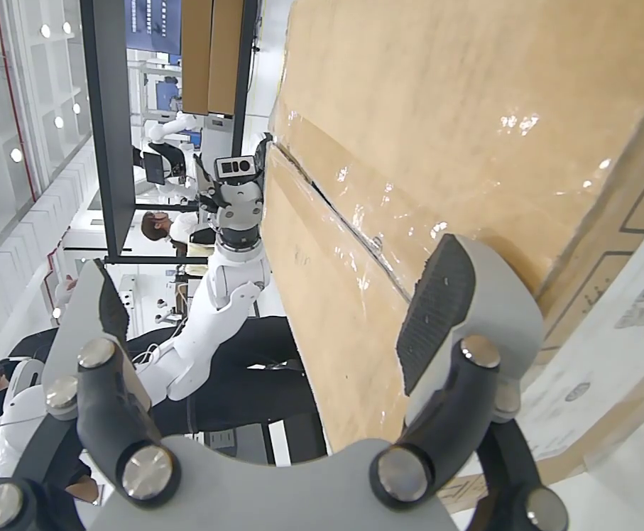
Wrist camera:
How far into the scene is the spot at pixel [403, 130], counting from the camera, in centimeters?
13.1 centimeters
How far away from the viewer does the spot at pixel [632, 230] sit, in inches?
3.4 inches
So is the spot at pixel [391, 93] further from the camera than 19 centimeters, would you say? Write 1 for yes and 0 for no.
0
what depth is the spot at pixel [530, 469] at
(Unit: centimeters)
8.0 centimeters
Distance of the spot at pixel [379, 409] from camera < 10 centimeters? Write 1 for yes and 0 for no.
0
